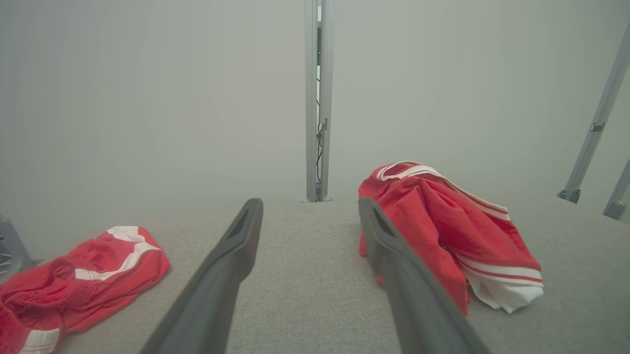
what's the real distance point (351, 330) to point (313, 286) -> Roughly 6.6 cm.
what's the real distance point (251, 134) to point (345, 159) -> Roughly 30.3 cm.
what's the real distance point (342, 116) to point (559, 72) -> Roughly 72.2 cm.
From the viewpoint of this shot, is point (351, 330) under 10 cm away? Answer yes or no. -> No.
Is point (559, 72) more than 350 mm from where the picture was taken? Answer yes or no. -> Yes.
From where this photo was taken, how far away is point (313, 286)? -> Roughly 28.0 cm.
